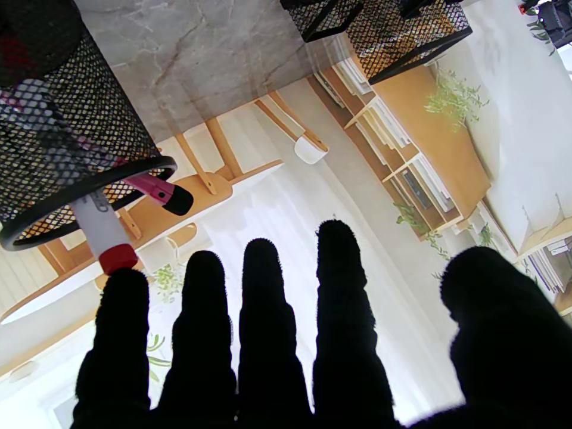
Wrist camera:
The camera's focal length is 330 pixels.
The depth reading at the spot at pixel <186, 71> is 30.5 centimeters.
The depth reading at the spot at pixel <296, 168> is 51.1 centimeters.
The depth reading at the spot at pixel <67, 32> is 16.0 centimeters.
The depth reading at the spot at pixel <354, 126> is 56.1 centimeters.
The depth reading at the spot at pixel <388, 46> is 27.9 centimeters.
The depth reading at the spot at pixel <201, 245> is 43.9 centimeters.
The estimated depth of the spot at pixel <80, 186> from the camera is 12.8 centimeters.
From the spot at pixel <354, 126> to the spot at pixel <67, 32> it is 46.4 centimeters.
